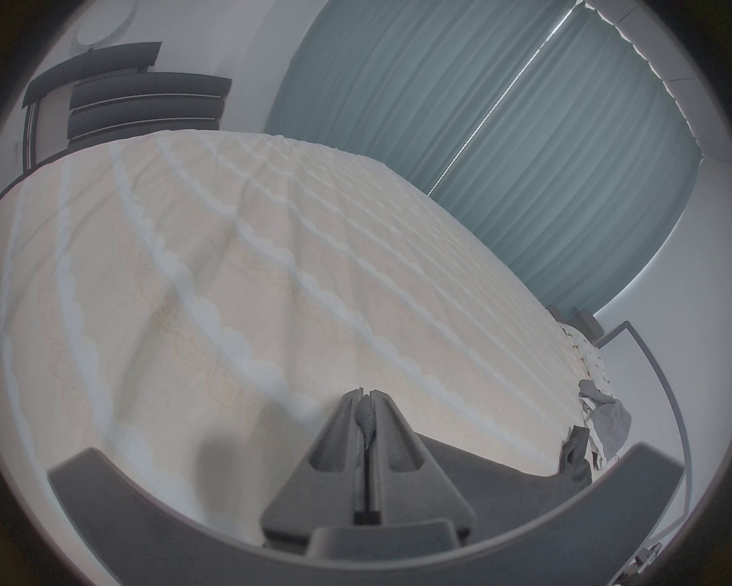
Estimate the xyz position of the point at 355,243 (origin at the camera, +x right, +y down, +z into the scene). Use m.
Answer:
(-0.012, -0.062, 0.241)

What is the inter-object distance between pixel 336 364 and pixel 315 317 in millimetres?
38

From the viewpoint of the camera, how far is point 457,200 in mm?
1196

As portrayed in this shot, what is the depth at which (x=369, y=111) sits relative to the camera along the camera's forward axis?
1.12m

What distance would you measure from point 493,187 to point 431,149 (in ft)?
1.57

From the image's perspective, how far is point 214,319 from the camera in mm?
102

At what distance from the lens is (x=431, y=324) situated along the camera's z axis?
0.21 metres

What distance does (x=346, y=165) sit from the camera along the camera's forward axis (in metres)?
0.53

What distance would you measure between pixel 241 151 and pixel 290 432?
41.0 centimetres

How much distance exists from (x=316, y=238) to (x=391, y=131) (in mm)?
1451

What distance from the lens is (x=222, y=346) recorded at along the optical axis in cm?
9.6

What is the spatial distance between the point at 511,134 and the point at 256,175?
1465 mm

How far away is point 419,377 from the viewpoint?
0.16 meters

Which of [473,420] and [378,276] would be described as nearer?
[473,420]

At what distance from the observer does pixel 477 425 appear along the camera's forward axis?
151mm

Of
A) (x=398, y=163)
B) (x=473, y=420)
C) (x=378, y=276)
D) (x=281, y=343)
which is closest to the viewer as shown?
(x=281, y=343)

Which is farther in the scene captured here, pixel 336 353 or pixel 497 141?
pixel 497 141

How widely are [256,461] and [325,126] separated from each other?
6.318 feet

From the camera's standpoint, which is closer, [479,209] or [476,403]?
[476,403]

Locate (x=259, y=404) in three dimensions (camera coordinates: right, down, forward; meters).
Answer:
(-0.056, 0.058, 0.088)

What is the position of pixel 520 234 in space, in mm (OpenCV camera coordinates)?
(1062, -406, 1103)

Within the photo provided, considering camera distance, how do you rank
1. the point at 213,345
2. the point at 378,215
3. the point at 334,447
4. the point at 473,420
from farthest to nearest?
the point at 378,215 > the point at 473,420 > the point at 213,345 > the point at 334,447

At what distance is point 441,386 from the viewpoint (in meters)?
0.16
